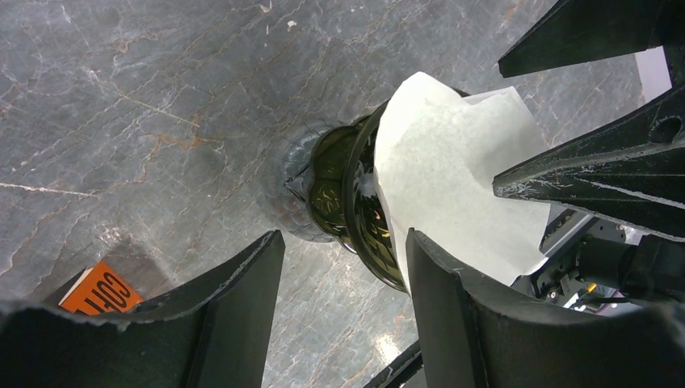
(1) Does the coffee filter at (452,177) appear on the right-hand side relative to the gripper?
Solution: yes
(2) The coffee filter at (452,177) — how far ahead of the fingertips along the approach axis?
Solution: 0.024 m
